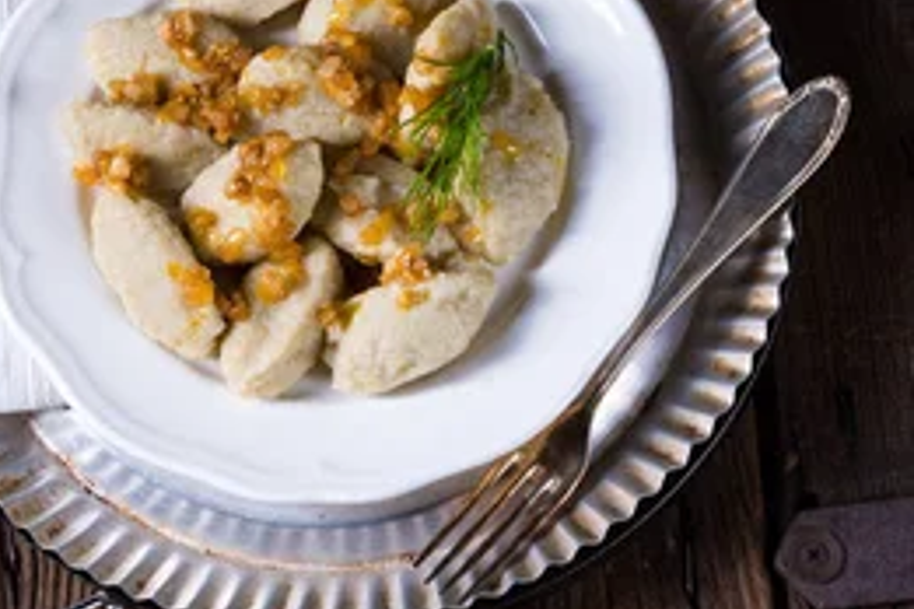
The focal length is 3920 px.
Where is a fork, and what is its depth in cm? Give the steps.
Position in the image: (569, 435)
Opposite edges: (442, 589), (842, 85)
Apparent span = sqrt((842 - 442)^2 + (589 - 85)^2) = 643 px
Physical span ≈ 22.3 cm
Distance = focal length * physical span / apparent span = 3920 * 22.3 / 643 = 136.0 cm
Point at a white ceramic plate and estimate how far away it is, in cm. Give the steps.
Position in the image: (530, 302)
Opposite edges: (26, 337), (642, 22)
Apparent span = sqrt((642 - 26)^2 + (337 - 22)^2) = 692 px
Physical span ≈ 24.2 cm
Distance = focal length * physical span / apparent span = 3920 * 24.2 / 692 = 137.1 cm
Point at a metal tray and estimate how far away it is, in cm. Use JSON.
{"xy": [635, 418], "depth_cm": 137.1}
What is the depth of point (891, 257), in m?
1.430
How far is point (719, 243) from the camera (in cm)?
135.1
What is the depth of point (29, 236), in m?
1.379
